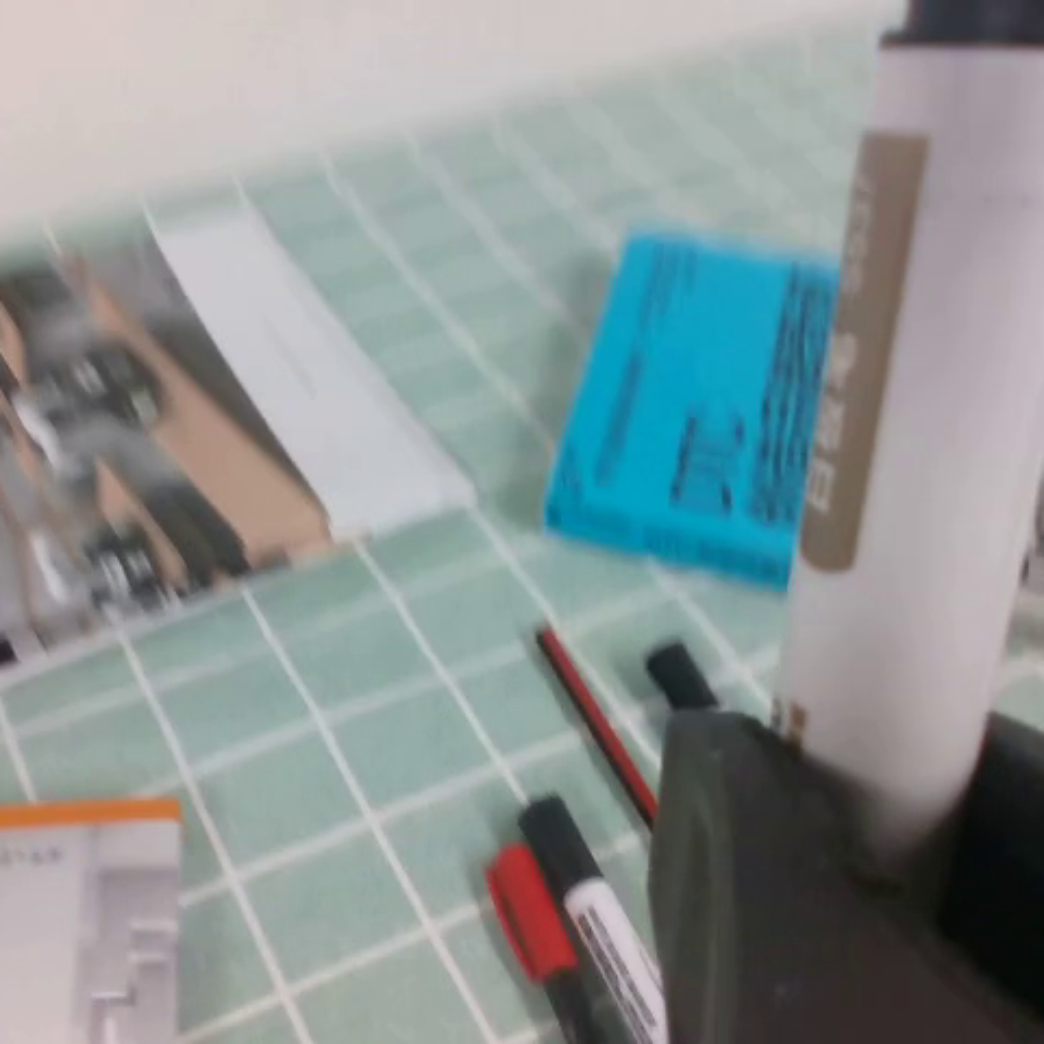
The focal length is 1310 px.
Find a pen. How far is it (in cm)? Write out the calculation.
Pixel: (523, 903)
Edges: (518, 958), (569, 935)
Size in pixels = √((569 − 518)² + (958 − 935)²) = 56 px
Actual size ≈ 1.7 cm
Depth = focal length × actual size / size in pixels = 1310 × 1.7 / 56 = 39.8 cm
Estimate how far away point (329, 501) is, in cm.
51.0
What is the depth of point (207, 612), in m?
0.489
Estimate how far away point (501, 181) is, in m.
0.693
